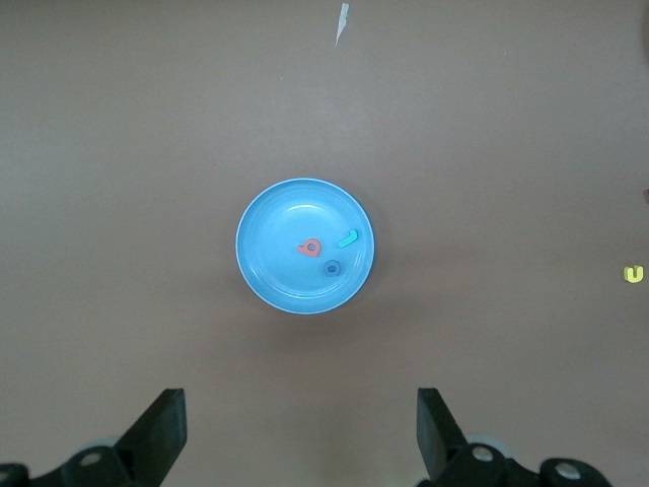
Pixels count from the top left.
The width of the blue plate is 0.196 m.
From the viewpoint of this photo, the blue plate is 0.577 m away.
